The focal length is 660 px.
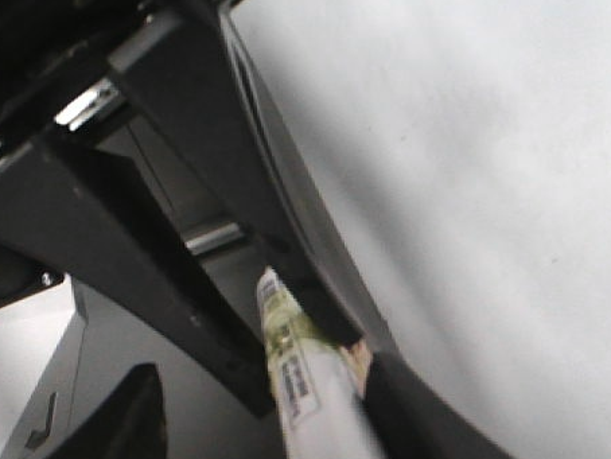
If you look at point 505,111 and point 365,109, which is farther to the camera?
point 365,109

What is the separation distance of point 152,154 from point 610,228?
151 millimetres

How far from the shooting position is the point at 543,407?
9.43 inches

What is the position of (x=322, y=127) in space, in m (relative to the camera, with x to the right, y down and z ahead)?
(0.009, -0.055, 0.358)

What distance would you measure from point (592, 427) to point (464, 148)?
0.363 ft

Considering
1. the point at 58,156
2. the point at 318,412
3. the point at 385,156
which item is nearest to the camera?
the point at 318,412

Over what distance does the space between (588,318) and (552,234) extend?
0.030 m

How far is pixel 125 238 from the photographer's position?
0.126 meters

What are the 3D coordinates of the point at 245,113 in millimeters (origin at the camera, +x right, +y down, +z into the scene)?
(-11, -22, 125)

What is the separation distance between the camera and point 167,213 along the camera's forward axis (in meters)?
0.151

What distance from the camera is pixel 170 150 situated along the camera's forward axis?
13.0 centimetres

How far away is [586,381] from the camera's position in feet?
0.736

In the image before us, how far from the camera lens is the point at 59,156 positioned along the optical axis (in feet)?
0.401

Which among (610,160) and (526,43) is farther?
(526,43)

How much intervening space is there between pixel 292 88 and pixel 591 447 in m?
0.243

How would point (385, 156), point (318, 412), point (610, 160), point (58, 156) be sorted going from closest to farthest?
point (318, 412) < point (58, 156) < point (610, 160) < point (385, 156)

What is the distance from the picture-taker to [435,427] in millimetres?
89

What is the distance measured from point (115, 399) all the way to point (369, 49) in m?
0.258

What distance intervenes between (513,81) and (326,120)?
12.7 cm

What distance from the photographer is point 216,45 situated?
12.0cm

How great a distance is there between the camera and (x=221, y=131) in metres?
0.123

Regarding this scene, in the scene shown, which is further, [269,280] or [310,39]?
[310,39]

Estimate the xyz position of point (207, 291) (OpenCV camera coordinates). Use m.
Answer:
(-0.021, 0.013, 0.139)
